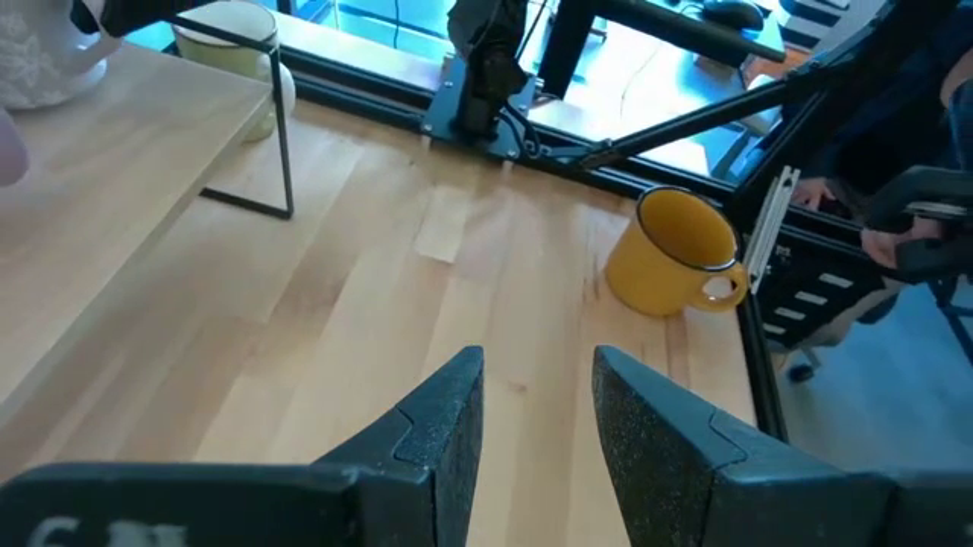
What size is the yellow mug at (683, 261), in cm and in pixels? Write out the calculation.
Real size ≈ 14.2 cm
Endpoints: (625, 231), (744, 294)
Size in the image = √((744 - 625)² + (294 - 231)²) = 135 px
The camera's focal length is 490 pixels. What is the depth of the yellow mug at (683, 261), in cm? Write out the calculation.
Distance from the camera = focal length × real size / size in the image = 490 × 14.2 / 135 = 51.5 cm
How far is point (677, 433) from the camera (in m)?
0.067
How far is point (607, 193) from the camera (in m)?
0.654
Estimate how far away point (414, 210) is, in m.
0.552
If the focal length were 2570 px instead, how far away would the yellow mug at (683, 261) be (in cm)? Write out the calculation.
Distance from the camera = focal length × real size / size in the image = 2570 × 14.2 / 135 = 270.3 cm
